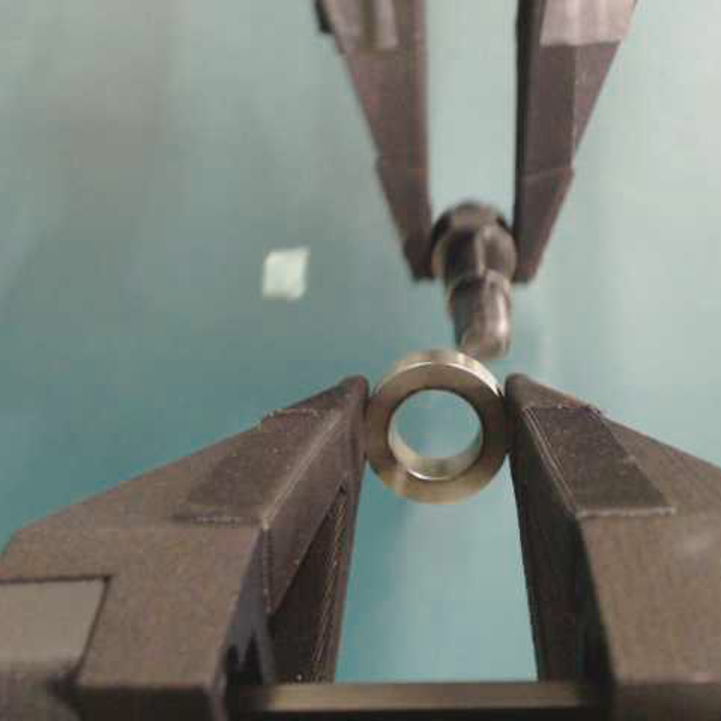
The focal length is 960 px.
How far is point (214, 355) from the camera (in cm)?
27.5
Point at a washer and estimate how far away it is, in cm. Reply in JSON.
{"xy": [437, 425], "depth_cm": 27.4}
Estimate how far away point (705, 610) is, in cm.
7.2
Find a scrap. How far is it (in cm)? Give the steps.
Position in the image: (286, 271)
Endpoints: (261, 271), (306, 274)
Apparent span = √((306 − 261)² + (274 − 271)²) = 45 px
True span ≈ 1.4 cm
Distance = focal length × true span / apparent span = 960 × 1.4 / 45 = 29.9 cm
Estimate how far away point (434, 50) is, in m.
0.348
